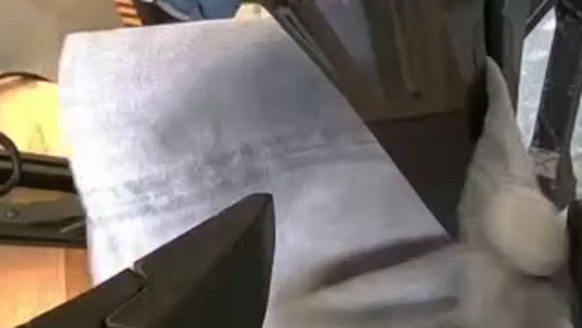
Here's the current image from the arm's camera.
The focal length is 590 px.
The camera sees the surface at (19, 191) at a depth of 465 mm.
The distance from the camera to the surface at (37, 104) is 556 mm.
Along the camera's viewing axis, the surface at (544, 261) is 102 mm out.
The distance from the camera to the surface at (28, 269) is 449 mm.
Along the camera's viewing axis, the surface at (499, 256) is 107 mm out.
